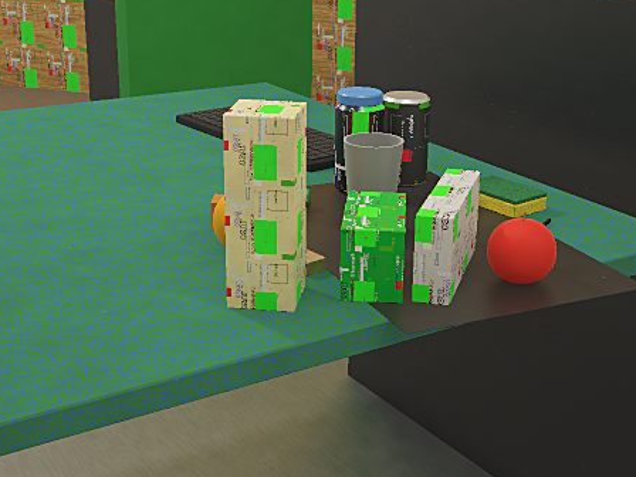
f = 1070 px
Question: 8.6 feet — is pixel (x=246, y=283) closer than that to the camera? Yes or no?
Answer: yes

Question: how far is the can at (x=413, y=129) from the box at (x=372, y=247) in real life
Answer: Roughly 1.3 feet.

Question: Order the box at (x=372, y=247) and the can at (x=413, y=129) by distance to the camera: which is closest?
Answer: It's the box.

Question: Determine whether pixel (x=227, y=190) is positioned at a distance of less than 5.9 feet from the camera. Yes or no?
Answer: yes

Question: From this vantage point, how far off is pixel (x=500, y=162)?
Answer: Around 6.2 feet.

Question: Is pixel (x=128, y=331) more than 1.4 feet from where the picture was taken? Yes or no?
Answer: yes

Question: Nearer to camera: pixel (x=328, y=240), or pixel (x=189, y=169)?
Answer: It looks like pixel (x=328, y=240) is nearer.

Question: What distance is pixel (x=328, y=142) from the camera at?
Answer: 5.3 feet, roughly.

